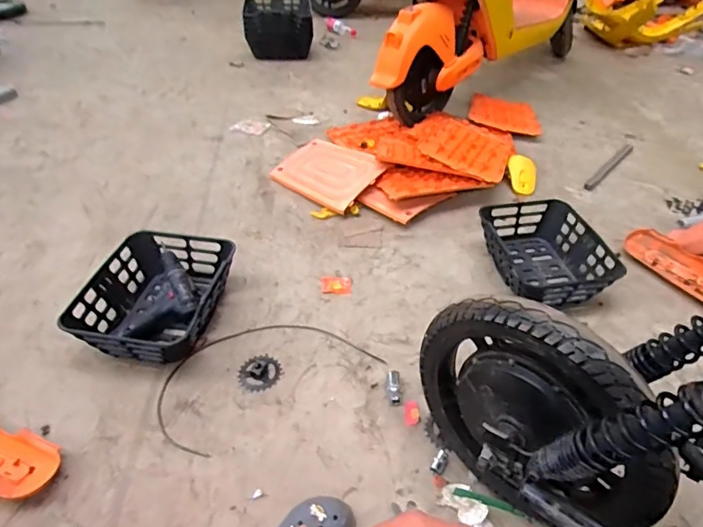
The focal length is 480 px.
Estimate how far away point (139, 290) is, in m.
1.015
